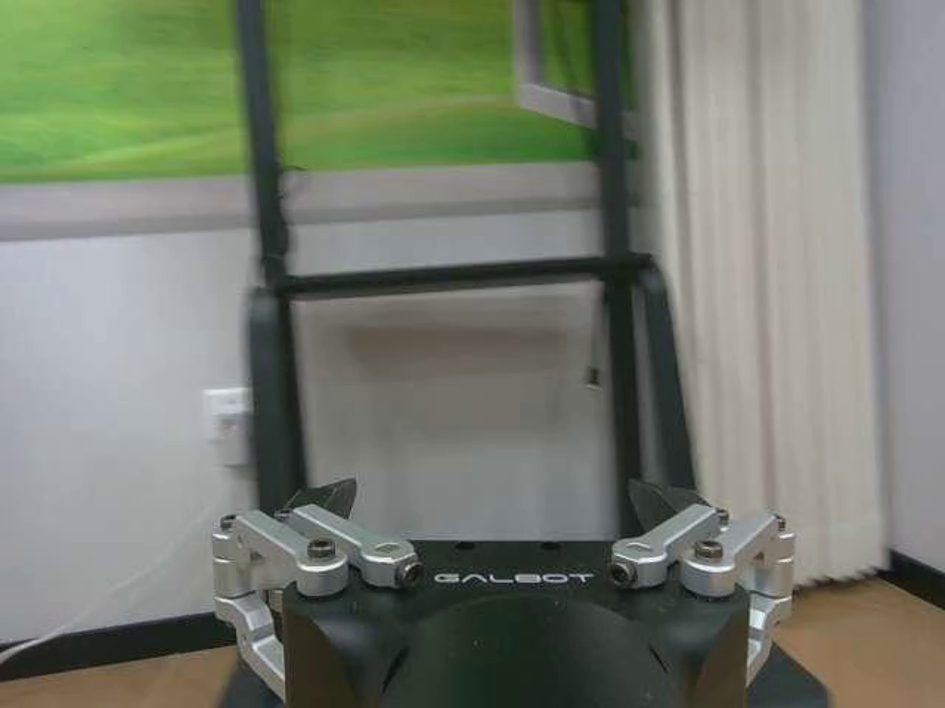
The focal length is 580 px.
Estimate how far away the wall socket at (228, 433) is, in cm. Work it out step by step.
True span ≈ 12.3 cm
Edges: (228, 388), (228, 465)
Span in pixels = 465 − 388 = 77 px
Depth = focal length × true span ÷ span in pixels = 580 × 12.3 ÷ 77 = 92.6 cm
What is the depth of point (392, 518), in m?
1.00
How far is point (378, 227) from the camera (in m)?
0.96
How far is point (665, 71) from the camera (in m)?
0.89
